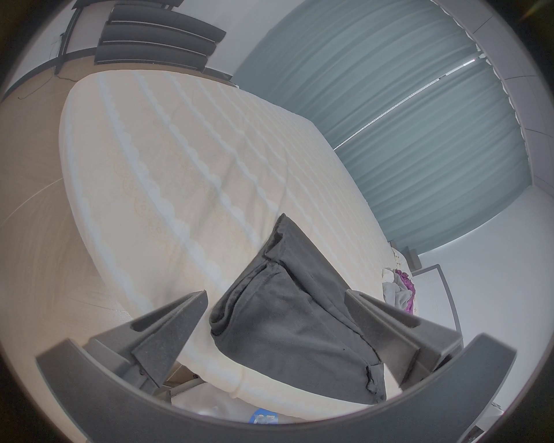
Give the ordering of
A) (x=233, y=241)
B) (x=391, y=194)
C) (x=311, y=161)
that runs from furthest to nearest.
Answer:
(x=391, y=194) → (x=311, y=161) → (x=233, y=241)

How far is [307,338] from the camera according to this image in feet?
0.57

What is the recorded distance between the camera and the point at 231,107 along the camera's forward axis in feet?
1.10

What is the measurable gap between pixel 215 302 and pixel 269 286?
0.07 meters

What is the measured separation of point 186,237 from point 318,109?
5.866 ft

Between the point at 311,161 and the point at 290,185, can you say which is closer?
the point at 290,185

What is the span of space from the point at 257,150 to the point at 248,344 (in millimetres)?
348

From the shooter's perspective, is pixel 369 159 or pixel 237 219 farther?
pixel 369 159

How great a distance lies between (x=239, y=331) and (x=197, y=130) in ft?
0.98

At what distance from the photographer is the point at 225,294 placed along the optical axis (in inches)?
5.83

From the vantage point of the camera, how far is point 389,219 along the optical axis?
1513mm

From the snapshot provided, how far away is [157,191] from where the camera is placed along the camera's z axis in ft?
0.46

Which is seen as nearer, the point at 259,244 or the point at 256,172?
the point at 259,244

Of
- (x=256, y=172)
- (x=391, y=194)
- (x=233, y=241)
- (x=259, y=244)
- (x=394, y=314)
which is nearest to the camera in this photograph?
(x=394, y=314)

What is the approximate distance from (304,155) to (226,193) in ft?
1.41

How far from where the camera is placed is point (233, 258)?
0.18 m

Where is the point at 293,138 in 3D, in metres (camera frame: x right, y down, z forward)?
(0.072, -0.334, 0.561)

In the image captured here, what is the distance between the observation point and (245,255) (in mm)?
190

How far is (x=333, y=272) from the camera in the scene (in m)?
0.31

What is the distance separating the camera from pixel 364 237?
2.109 ft

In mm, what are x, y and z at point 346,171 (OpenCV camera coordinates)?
(630, -444, 1232)

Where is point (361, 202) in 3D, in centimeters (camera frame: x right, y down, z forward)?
(63.1, -13.7, 101.8)

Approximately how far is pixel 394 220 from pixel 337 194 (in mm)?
1440
